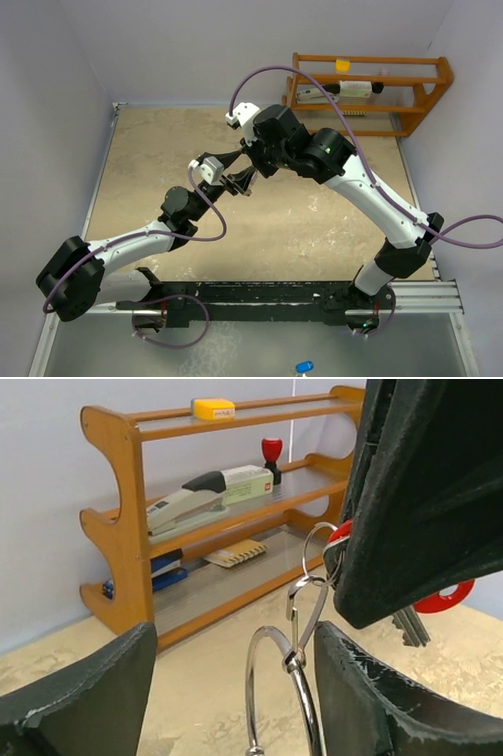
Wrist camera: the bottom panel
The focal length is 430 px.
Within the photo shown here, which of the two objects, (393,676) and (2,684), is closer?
(393,676)

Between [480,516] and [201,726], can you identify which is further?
[201,726]

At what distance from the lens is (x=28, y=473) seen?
552 millimetres

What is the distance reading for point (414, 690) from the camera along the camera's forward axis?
0.288 feet

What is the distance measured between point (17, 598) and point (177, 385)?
393 millimetres

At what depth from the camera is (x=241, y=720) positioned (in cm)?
48.6

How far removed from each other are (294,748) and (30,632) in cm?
41.8

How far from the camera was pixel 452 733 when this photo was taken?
5.6cm

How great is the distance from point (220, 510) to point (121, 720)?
0.518 meters

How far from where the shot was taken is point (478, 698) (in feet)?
1.689

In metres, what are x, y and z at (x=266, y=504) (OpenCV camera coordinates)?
(0.023, -0.099, 0.669)

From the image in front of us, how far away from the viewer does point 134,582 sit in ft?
1.698

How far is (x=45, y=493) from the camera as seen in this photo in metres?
0.577

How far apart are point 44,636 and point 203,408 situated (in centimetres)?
39.7

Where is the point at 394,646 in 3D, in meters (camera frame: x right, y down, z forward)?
(0.200, 0.110, 0.599)

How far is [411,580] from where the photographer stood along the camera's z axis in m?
0.110

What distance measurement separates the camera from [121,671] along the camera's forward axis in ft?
0.350

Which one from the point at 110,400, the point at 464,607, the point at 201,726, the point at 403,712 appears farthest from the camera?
the point at 464,607

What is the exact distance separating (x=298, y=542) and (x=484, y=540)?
0.779 metres

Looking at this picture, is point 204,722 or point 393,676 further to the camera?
point 204,722

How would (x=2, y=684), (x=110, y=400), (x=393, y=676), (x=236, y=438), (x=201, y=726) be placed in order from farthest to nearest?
(x=236, y=438) → (x=110, y=400) → (x=2, y=684) → (x=201, y=726) → (x=393, y=676)

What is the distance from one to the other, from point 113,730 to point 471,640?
62.1cm

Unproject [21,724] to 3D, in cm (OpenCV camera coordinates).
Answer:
(-3.5, 2.4, 6.5)
